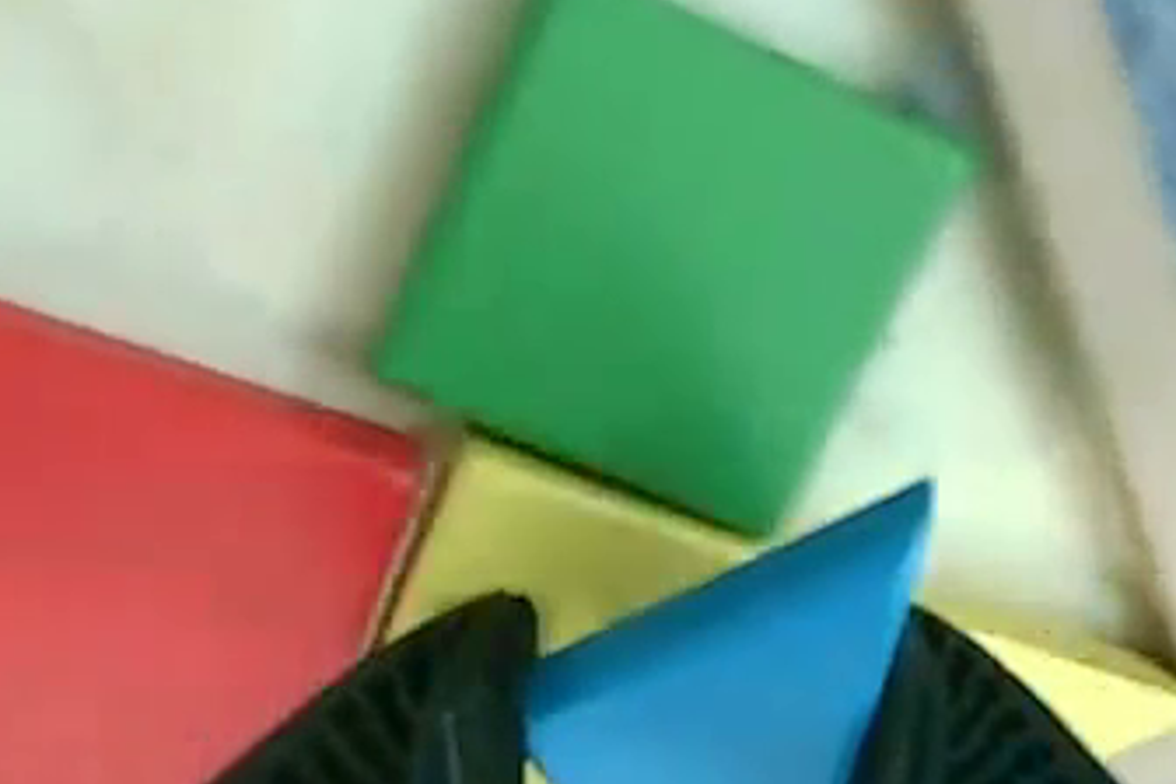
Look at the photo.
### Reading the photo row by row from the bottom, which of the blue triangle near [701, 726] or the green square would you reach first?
the blue triangle

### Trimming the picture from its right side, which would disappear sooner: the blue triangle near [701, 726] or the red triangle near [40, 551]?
the blue triangle

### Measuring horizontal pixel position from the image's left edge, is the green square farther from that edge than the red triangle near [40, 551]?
yes

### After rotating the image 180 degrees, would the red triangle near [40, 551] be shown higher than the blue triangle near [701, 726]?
no

